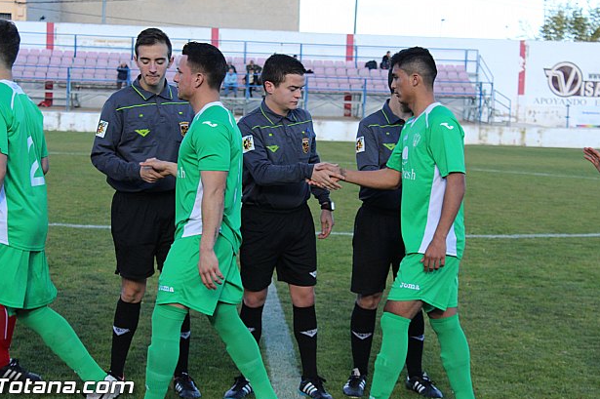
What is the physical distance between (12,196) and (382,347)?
199 centimetres

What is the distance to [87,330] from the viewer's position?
567cm

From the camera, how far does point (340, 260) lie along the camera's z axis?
8.47 m

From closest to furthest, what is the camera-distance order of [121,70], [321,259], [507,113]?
1. [321,259]
2. [121,70]
3. [507,113]

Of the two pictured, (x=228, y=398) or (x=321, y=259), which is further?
(x=321, y=259)

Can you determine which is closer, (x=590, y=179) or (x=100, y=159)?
(x=100, y=159)

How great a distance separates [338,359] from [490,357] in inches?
40.4

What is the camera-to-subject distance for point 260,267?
15.8ft

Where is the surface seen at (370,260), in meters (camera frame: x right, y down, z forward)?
(0.42, 0.37, 4.85)

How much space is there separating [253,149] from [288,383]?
1416mm

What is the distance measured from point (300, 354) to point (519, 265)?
394 centimetres

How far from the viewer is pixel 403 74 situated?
419 centimetres

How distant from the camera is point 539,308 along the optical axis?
6.76 m

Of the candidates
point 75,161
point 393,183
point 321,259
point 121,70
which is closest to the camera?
point 393,183

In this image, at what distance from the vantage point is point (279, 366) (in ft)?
16.9

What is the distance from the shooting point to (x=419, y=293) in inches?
158

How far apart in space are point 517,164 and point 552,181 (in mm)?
4368

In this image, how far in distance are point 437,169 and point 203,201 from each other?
1173 millimetres

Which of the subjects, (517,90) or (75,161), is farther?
(517,90)

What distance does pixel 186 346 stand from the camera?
482cm

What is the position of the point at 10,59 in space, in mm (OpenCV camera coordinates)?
(-1438, -697, 4004)

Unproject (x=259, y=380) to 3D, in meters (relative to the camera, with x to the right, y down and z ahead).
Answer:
(-0.20, 0.90, 4.00)

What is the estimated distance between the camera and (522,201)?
45.2ft
